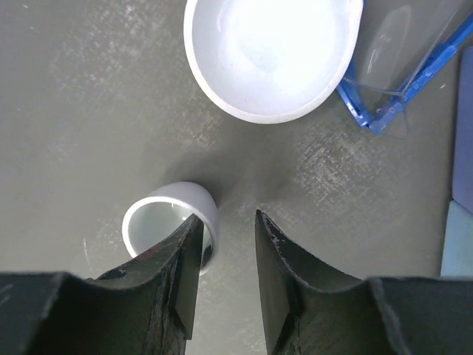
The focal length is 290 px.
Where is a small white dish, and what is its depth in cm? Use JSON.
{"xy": [268, 59], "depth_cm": 12.1}
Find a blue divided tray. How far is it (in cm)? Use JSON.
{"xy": [457, 259], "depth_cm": 14.7}
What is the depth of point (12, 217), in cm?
18.5
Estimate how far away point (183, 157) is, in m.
0.156
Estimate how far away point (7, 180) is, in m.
0.174
